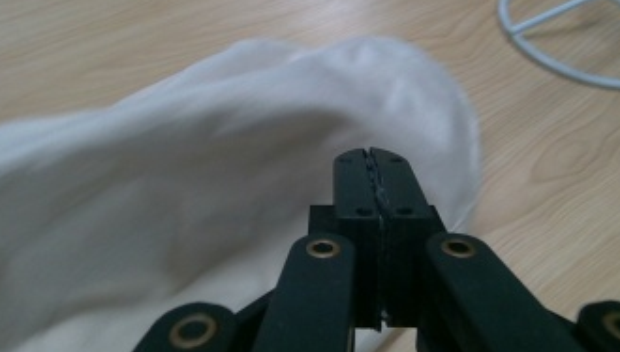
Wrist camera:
Operator: What's the camera's distance to the spot at pixel (504, 66)?
a) 26.7 centimetres
b) 37.8 centimetres
c) 75.8 centimetres
d) 53.6 centimetres
Robot: a) 26.7 centimetres
Operator: Which of the spot at pixel (138, 80) and the spot at pixel (181, 4) is at the front, depth-wise?
a) the spot at pixel (181, 4)
b) the spot at pixel (138, 80)
Robot: b) the spot at pixel (138, 80)
Operator: How far into the scene is the spot at pixel (158, 68), counting from the camera?
a) 28.2 centimetres
b) 9.2 centimetres
c) 16.1 centimetres
Robot: a) 28.2 centimetres
Operator: From where the camera stands, is the spot at pixel (91, 78) or the spot at pixel (387, 209) closer?
a) the spot at pixel (387, 209)
b) the spot at pixel (91, 78)
Robot: a) the spot at pixel (387, 209)
